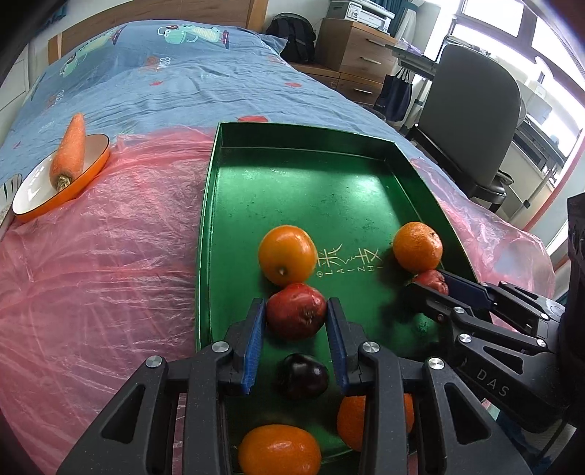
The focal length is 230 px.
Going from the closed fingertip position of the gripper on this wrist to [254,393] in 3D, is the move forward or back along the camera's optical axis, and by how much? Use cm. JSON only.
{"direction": "back", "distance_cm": 2.3}

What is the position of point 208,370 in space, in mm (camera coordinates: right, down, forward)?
(-29, 41, 63)

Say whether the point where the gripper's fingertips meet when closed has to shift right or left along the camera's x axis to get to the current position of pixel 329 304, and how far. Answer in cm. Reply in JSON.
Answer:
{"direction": "right", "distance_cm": 1.9}

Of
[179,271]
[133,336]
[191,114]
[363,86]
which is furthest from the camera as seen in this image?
[363,86]

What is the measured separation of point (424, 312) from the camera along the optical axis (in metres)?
0.124

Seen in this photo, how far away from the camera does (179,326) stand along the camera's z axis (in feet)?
0.388

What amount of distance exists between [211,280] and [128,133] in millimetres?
282

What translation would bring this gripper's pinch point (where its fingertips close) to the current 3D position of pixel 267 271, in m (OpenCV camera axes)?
(-0.015, -0.020, 0.003)

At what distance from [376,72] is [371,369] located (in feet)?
5.976

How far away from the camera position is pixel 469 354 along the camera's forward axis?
0.228 feet

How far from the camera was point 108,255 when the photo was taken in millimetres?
123

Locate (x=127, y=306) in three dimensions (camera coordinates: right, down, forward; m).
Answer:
(-0.106, 0.038, 0.111)

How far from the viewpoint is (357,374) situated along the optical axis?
0.221ft

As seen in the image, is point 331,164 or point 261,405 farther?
point 331,164

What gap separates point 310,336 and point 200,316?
0.191 ft

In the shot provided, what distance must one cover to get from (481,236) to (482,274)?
4.7cm

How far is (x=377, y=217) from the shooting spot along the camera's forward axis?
0.677 ft

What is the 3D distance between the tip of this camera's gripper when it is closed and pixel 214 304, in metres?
0.050

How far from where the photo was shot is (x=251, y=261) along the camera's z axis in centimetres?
15.5

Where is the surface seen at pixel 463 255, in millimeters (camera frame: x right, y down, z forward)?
(157, 8, 164)

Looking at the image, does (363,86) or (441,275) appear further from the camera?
(363,86)

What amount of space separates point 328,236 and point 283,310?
0.090 m

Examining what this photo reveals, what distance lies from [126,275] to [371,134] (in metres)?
0.369

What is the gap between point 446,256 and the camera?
185 millimetres

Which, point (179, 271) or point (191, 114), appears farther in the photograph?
point (191, 114)

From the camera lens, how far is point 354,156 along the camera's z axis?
262 millimetres

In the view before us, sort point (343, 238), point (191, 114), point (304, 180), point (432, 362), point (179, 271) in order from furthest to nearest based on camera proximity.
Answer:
point (191, 114), point (304, 180), point (343, 238), point (179, 271), point (432, 362)
